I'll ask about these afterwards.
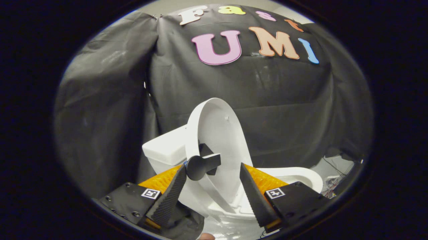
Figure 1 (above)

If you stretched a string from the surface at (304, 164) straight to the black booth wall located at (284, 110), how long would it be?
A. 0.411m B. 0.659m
B

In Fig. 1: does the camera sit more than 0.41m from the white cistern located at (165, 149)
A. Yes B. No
B

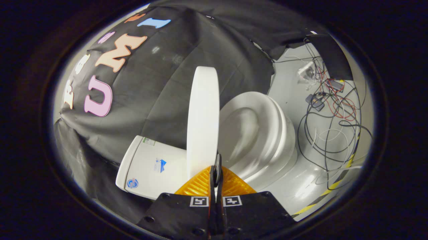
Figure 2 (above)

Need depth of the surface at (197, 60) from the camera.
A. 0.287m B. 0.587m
B

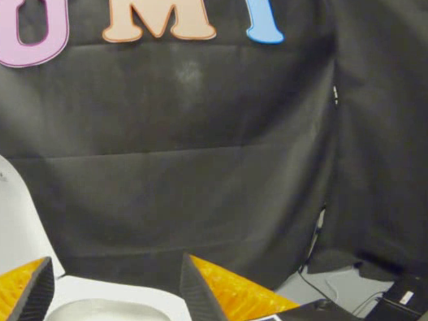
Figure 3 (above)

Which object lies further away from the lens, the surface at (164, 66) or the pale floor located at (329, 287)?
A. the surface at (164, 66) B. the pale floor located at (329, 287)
B

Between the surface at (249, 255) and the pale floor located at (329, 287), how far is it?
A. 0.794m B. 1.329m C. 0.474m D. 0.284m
C

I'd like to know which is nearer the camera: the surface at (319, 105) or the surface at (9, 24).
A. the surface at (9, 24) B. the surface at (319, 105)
A

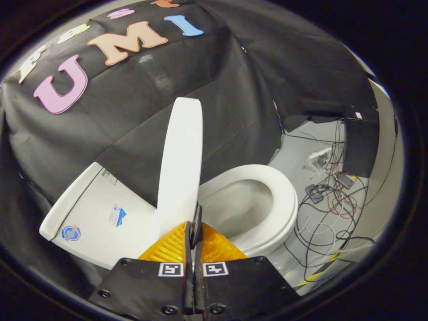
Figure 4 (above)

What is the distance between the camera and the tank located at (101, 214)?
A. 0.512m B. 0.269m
B

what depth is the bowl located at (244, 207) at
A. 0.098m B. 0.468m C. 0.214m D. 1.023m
B

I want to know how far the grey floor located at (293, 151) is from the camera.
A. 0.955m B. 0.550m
A

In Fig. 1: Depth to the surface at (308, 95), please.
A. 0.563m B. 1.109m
A

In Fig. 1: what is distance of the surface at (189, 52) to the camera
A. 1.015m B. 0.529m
B

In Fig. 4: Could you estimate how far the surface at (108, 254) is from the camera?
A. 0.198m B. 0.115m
A

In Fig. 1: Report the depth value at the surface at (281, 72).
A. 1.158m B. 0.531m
B

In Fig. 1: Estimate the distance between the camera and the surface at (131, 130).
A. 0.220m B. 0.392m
B

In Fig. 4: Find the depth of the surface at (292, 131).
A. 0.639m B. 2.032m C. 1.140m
C

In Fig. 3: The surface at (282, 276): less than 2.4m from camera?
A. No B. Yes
B

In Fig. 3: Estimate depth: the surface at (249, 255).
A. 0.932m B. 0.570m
A

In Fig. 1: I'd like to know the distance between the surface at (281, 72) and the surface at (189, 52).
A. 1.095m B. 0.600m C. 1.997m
B

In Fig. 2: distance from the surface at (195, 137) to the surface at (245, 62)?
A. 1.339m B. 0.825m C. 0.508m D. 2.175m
B

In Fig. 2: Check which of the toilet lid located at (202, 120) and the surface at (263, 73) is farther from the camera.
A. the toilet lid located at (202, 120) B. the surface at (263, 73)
B

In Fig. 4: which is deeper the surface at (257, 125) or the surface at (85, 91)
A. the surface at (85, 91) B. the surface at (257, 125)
B

